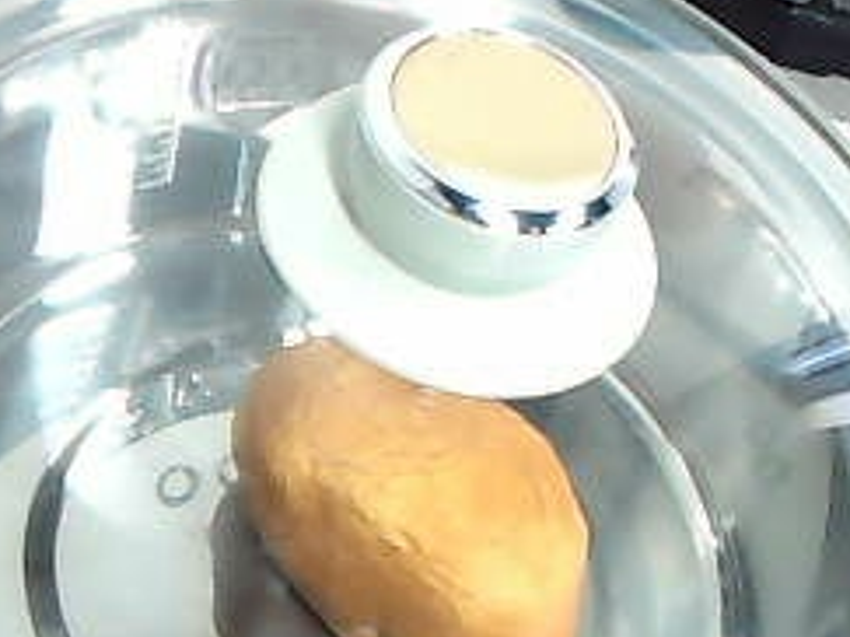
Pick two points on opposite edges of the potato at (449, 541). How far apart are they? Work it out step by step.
True size ≈ 8.8 cm
Opposite edges: (238, 406), (583, 626)
Apparent size = √((583 − 238)² + (626 − 406)²) = 409 px
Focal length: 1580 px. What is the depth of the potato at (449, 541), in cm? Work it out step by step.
Depth = focal length × true size / apparent size = 1580 × 8.8 / 409 = 34.0 cm
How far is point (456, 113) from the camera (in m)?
0.26
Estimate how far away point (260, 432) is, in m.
0.34
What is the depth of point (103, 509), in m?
0.37
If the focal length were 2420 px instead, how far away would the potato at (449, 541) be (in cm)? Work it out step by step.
Depth = focal length × true size / apparent size = 2420 × 8.8 / 409 = 52.1 cm
